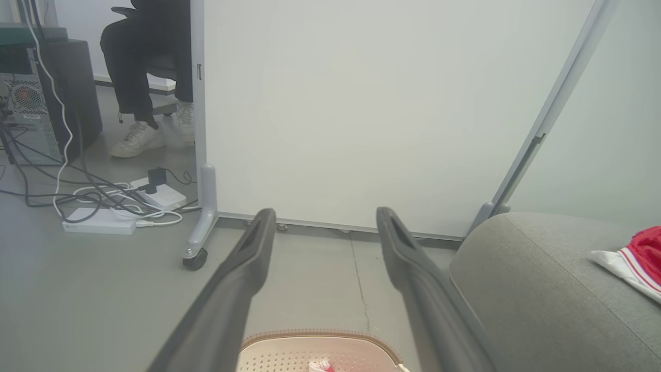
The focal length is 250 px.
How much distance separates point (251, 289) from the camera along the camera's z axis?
0.256 ft

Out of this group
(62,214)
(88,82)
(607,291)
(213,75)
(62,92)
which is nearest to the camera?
(607,291)

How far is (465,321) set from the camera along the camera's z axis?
58mm

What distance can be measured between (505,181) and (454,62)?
478 millimetres

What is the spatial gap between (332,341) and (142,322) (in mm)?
428

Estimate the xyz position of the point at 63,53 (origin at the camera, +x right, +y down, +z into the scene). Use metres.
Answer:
(-1.073, -0.504, 0.961)

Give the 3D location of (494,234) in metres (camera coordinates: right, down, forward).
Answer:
(0.386, 0.131, 0.584)

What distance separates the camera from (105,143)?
126.0 cm

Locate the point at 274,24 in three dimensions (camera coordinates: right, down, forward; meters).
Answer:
(-0.124, -0.353, 0.574)

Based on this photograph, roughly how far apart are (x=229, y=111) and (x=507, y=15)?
2.456 feet

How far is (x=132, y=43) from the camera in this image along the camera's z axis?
101.7 centimetres

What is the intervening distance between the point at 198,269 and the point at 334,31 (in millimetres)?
712

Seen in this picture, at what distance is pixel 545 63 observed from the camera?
27.09 inches

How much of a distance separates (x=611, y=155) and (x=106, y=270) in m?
1.659

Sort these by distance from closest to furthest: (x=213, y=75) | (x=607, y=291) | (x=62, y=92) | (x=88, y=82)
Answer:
1. (x=607, y=291)
2. (x=213, y=75)
3. (x=62, y=92)
4. (x=88, y=82)

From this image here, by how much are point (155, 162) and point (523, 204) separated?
160.4 cm

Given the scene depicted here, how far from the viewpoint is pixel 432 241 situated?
1.021m

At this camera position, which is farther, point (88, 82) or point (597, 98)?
point (88, 82)

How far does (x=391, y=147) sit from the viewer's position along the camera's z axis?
76.5 cm

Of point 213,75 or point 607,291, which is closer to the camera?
point 607,291

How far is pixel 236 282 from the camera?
0.070 meters

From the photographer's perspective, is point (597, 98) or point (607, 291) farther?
point (597, 98)

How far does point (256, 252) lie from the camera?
0.255 ft
